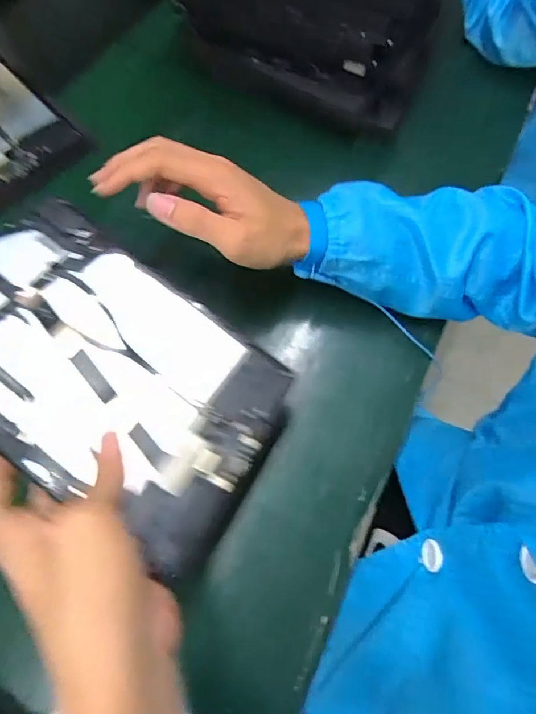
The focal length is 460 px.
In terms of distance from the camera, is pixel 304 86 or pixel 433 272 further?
pixel 304 86

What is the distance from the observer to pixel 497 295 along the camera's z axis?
0.42 m

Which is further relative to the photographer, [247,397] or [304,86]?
[304,86]

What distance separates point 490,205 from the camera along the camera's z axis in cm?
38.5

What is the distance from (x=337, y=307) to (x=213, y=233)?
0.16m

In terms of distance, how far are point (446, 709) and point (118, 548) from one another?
20.8 cm

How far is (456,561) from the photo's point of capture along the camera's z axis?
0.32 m

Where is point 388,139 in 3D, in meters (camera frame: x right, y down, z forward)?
(0.144, -0.260, 0.501)

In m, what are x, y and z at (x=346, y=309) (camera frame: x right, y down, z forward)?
(0.075, -0.050, 0.430)

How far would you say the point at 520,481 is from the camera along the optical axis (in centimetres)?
29.8

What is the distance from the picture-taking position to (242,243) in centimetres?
32.5

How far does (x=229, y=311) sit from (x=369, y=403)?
152 millimetres

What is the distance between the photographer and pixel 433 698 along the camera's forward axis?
30.8 cm

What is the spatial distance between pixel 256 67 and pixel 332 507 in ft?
1.47

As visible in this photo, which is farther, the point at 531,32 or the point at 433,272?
the point at 531,32

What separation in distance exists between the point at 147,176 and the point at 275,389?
0.18 meters

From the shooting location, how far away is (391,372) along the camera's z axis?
412 millimetres

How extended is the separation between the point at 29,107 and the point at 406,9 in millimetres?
414

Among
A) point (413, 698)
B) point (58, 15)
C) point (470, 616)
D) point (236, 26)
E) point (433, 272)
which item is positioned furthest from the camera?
point (58, 15)

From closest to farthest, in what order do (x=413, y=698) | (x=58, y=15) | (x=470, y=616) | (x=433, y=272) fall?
1. (x=470, y=616)
2. (x=413, y=698)
3. (x=433, y=272)
4. (x=58, y=15)

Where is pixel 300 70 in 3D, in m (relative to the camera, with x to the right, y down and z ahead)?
(0.037, -0.324, 0.465)

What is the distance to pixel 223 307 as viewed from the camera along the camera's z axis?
1.409 ft

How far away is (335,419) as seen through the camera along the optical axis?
0.41 metres
